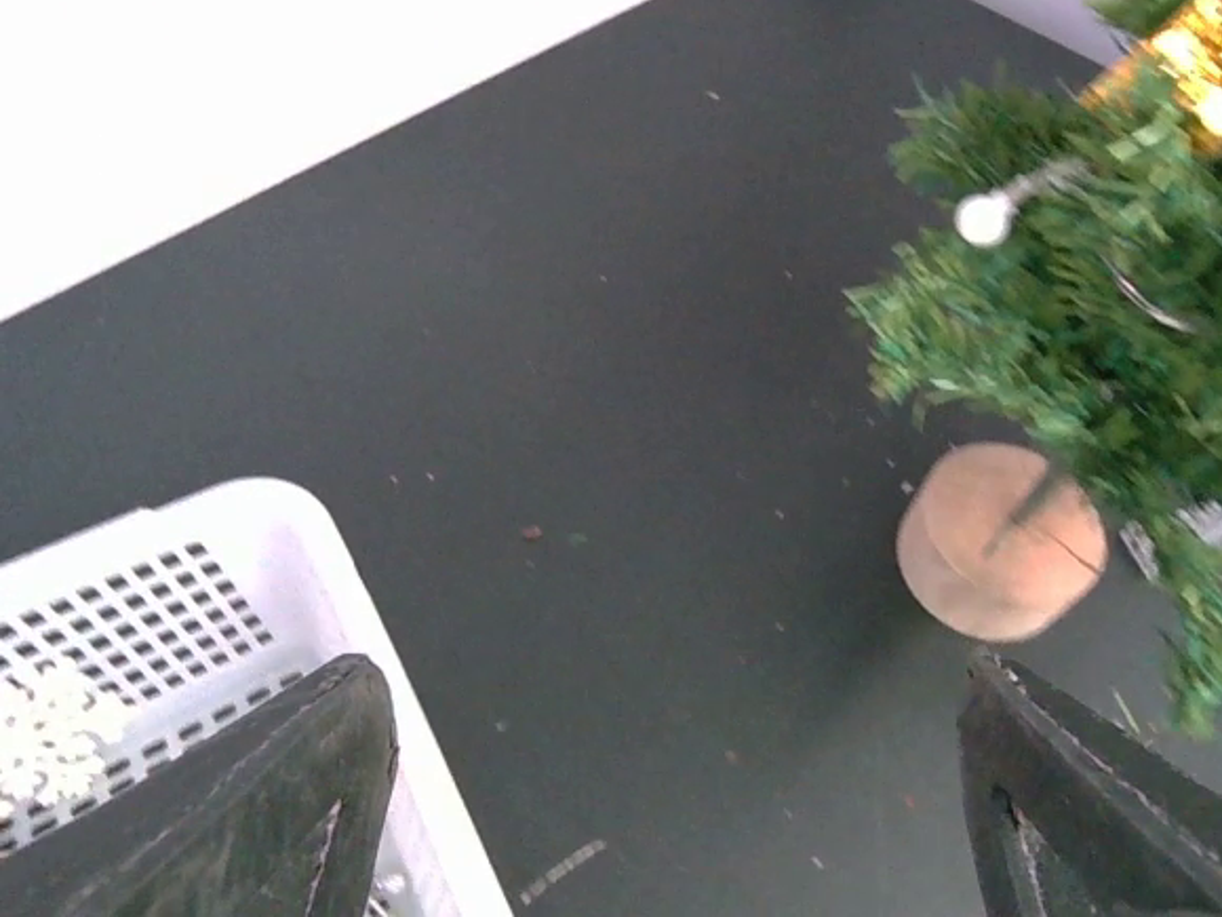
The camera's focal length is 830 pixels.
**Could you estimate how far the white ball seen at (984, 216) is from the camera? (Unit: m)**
I'd estimate 0.265 meters.

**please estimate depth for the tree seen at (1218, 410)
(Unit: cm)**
27.1 centimeters or so.

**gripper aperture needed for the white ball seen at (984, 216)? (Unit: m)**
0.017 meters, roughly.

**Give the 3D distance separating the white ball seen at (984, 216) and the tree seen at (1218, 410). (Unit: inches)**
Around 4.0 inches.

